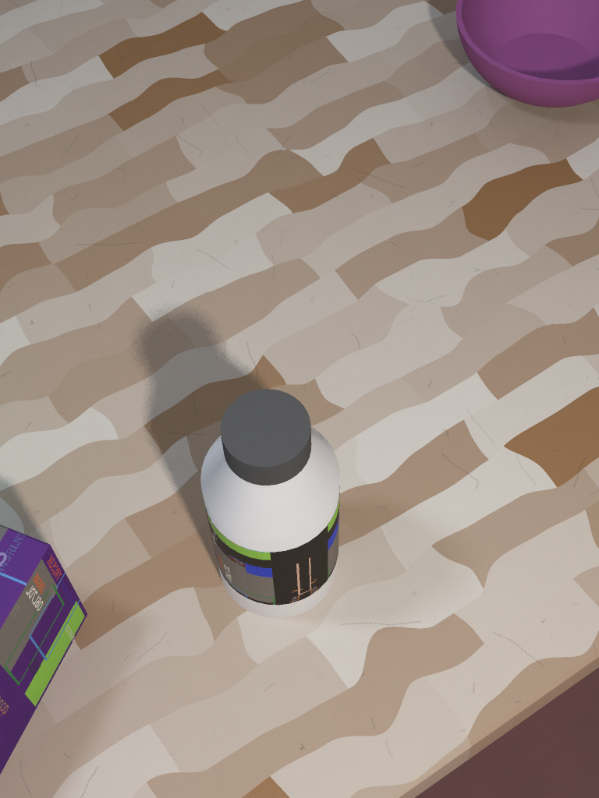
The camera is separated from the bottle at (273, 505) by 35.7 cm.
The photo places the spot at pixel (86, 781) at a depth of 39.7 cm.
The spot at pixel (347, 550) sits 44.4 cm from the camera.
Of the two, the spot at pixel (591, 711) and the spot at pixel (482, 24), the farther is the spot at pixel (591, 711).
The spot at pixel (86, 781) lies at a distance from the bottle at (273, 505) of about 13.5 cm.
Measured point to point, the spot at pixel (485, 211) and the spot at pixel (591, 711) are 92.1 cm apart.
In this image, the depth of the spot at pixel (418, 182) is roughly 55.4 cm.
